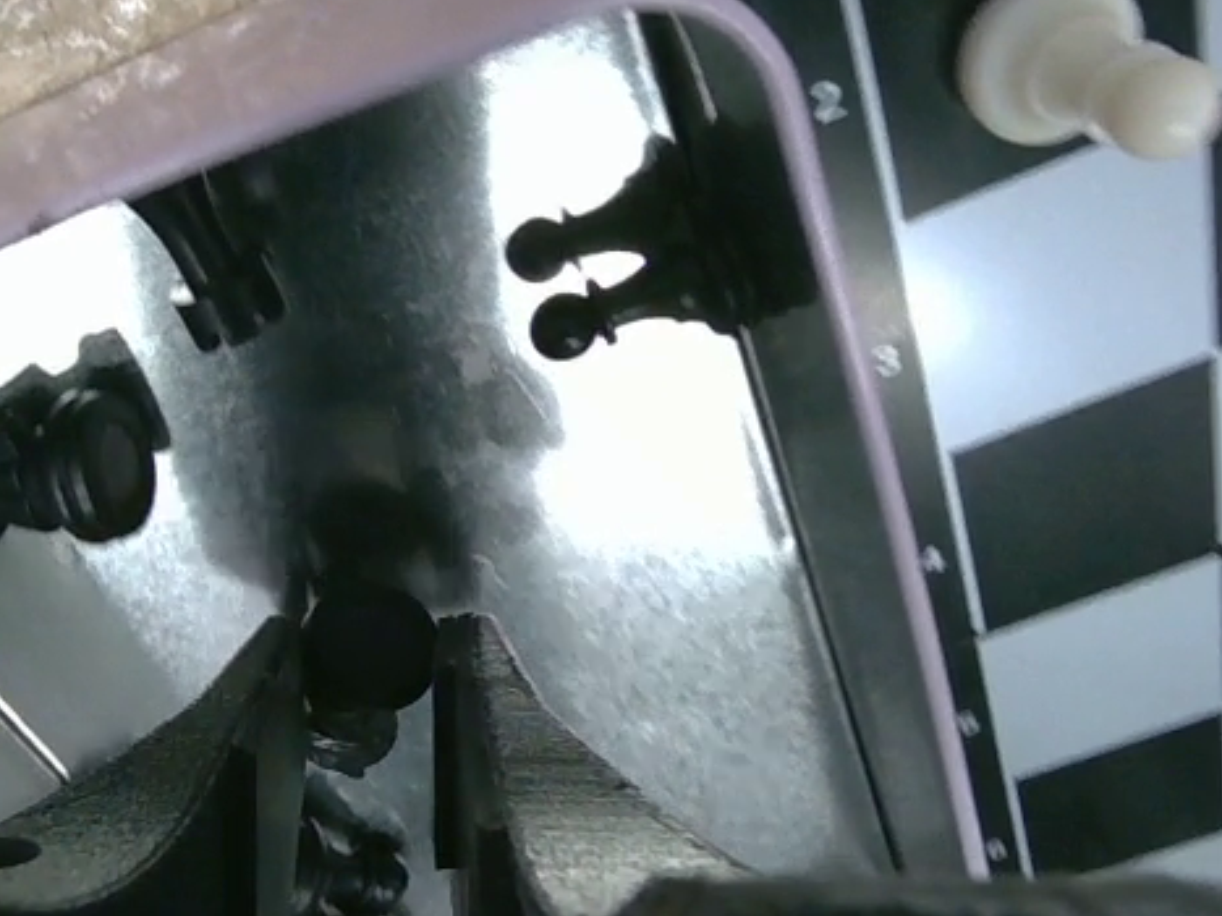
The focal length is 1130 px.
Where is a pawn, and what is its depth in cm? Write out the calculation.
Position in the image: (1066, 74)
Endpoints: (962, 47), (1214, 74)
Apparent size = sqrt((1214 - 962)^2 + (74 - 47)^2) = 253 px
Actual size: about 2.2 cm
Depth = focal length * actual size / apparent size = 1130 * 2.2 / 253 = 9.8 cm
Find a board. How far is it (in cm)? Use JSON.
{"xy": [1204, 349], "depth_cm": 12.8}
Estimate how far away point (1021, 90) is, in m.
0.105
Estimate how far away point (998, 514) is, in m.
0.139
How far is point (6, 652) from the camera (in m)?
0.155
